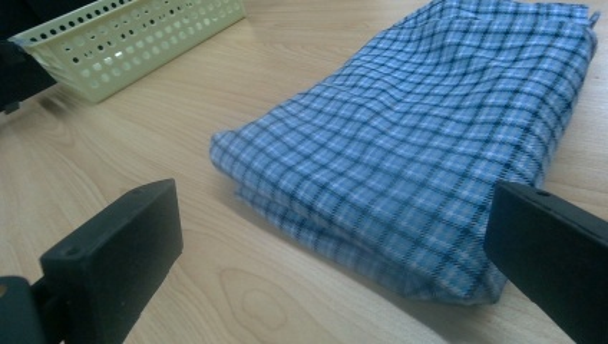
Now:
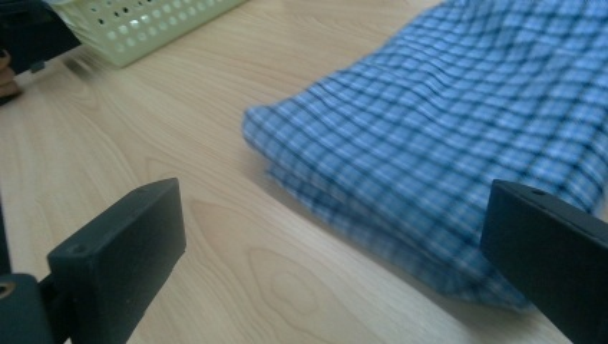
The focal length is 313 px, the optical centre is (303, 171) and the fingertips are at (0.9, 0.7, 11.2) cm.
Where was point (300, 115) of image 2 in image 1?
[263, 137]
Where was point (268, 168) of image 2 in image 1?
[237, 190]
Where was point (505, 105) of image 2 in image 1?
[449, 114]
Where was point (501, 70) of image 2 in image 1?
[446, 83]
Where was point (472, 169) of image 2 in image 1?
[419, 175]
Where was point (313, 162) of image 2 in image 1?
[275, 181]
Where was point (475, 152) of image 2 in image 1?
[421, 159]
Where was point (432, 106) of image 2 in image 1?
[385, 120]
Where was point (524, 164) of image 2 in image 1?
[463, 166]
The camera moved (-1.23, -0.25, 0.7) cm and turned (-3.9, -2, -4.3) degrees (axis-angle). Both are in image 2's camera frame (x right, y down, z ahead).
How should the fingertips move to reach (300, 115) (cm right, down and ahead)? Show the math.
In image 1: (263, 137)
Lens distortion: small
With the camera's turn undone = (263, 137) rotated by (3.9, 2, 4.3) degrees = (277, 113)
Disparity in x = 277 - 300 = -23 px
Pixels from centre = 277 - 303 = -26 px
Depth = (focal length * move right - pixels from centre * move ahead) / disparity = (313 * (-1.23) - (-26) * 0.7) / (-23) = (-384.99 - (-18.2)) / (-23) = -366.79 / (-23) = 15.9 cm
Right of the camera = (x - centre x) * depth / focal length = (300 - 303) * 15.9 / 313 = -0.2 cm
Down from the camera = (y - centre y) * depth / focal length = (115 - 171) * 15.9 / 313 = -2.8 cm
From the fingertips = (right, down, depth) - fingertips = (-0.2, -2.8, 15.9) - (0.9, 0.7, 11.2) = (-1.1, -3.5, 4.7) cm
Between the fingers? no
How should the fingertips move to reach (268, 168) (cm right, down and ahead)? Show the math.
In image 1: (237, 190)
Lens distortion: small
With the camera's turn undone = (237, 190) rotated by (3.9, 2, 4.3) degrees = (248, 164)
Disparity in x = 248 - 268 = -20 px
Pixels from centre = 248 - 303 = -55 px
Depth = (focal length * move right - pixels from centre * move ahead) / disparity = (313 * (-1.23) - (-55) * 0.7) / (-20) = (-384.99 - (-38.5)) / (-20) = -346.49 / (-20) = 17.3 cm
Right of the camera = (x - centre x) * depth / focal length = (268 - 303) * 17.3 / 313 = -1.9 cm
Down from the camera = (y - centre y) * depth / focal length = (168 - 171) * 17.3 / 313 = -0.2 cm
From the fingertips = (right, down, depth) - fingertips = (-1.9, -0.2, 17.3) - (0.9, 0.7, 11.2) = (-2.8, -0.9, 6.1) cm
Between the fingers? no
